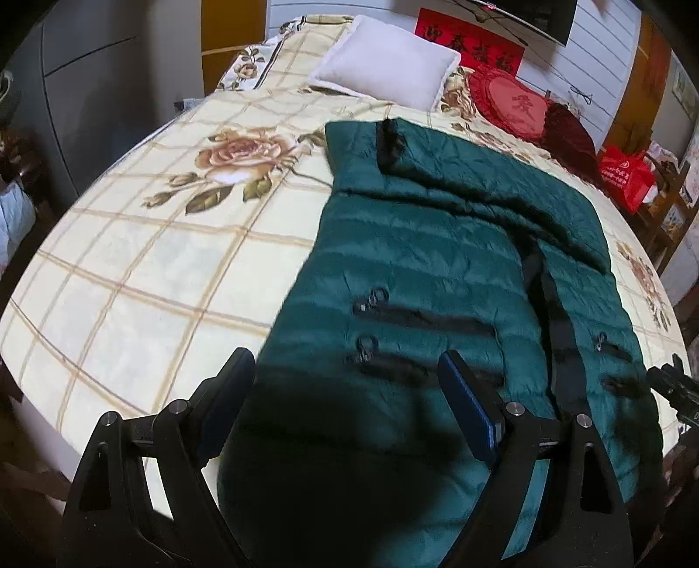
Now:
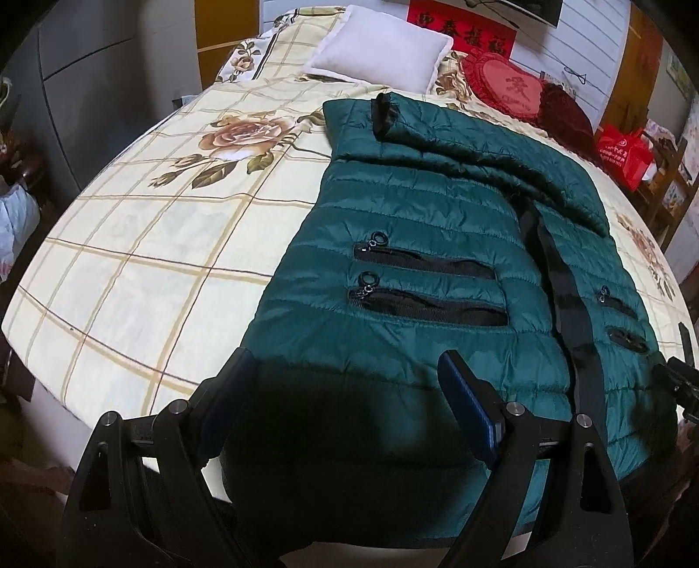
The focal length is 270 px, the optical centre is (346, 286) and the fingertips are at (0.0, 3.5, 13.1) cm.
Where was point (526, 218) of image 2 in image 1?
[530, 262]
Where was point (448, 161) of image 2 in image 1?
[454, 199]
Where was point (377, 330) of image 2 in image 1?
[373, 400]
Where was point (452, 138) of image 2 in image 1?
[460, 175]
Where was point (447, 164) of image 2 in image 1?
[453, 203]
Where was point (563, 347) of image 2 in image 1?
[555, 407]
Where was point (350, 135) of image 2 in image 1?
[353, 165]
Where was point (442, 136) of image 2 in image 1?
[450, 172]
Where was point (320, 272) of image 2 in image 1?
[317, 332]
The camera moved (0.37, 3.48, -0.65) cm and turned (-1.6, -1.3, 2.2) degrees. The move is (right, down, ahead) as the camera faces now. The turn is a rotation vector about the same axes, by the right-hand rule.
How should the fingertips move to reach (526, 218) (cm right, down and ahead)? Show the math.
Same point in image 1: (530, 262)
Lens distortion: too large to triangulate
Depth by eye ≈ 24.6 cm
Right of the camera ≈ 20.2 cm
Down from the camera ≈ -7.6 cm
Offset = (right, down, depth) - fingertips = (20.2, -7.6, 24.6) - (0.0, 3.5, 13.1) = (20.2, -11.1, 11.5) cm
If I closed now, would that point be between the fingertips? no
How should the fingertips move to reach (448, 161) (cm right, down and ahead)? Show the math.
Same point in image 1: (454, 199)
Lens distortion: too large to triangulate
Depth by eye ≈ 26.5 cm
Right of the camera ≈ 11.5 cm
Down from the camera ≈ -14.0 cm
Offset = (right, down, depth) - fingertips = (11.5, -14.0, 26.5) - (0.0, 3.5, 13.1) = (11.5, -17.5, 13.4) cm
If I closed now, would that point be between the fingertips? no
